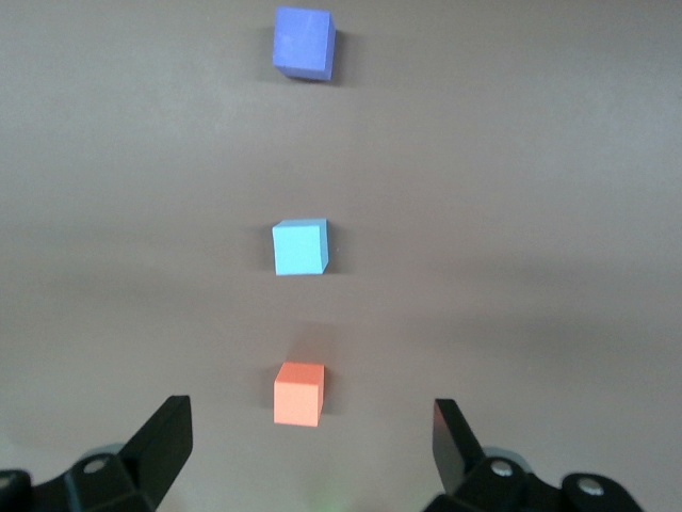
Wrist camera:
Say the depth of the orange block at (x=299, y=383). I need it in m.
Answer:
0.559 m
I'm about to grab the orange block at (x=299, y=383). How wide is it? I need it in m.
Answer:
0.065 m
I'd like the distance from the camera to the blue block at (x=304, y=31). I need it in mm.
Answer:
447 mm
